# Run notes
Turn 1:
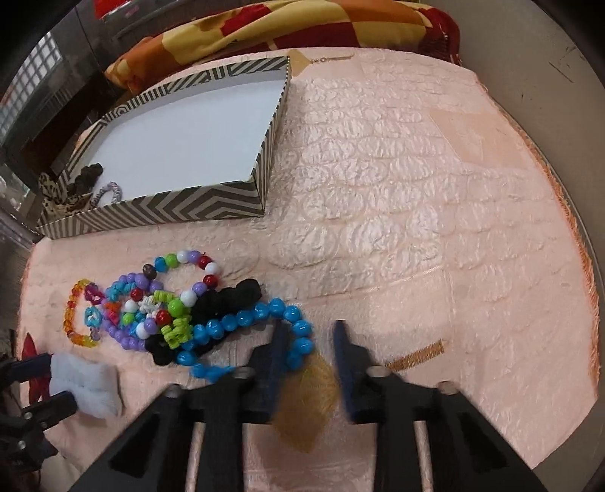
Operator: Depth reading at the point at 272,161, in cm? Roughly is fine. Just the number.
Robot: 16
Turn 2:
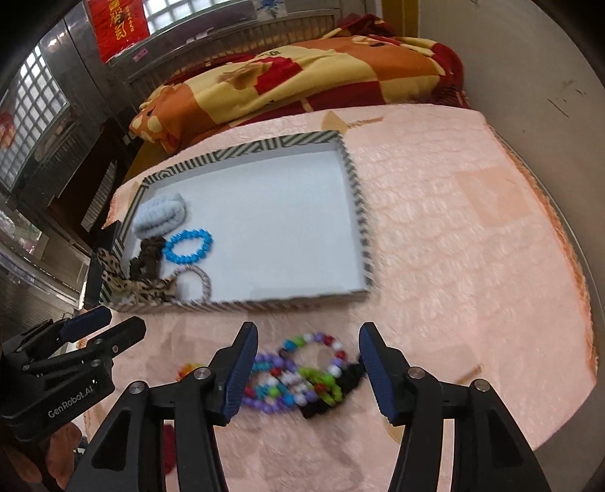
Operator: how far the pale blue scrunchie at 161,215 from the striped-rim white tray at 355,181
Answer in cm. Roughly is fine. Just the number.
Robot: 25
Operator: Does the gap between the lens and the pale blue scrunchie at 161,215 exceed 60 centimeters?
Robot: nope
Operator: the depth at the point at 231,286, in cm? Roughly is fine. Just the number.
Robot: 23
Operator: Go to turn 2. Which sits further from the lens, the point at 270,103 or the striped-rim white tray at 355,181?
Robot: point at 270,103
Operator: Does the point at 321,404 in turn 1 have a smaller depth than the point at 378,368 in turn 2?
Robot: nope
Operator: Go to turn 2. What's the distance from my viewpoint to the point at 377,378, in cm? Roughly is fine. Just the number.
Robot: 8
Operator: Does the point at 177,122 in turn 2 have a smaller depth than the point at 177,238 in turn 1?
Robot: nope
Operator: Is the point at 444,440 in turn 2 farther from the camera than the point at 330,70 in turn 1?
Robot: nope
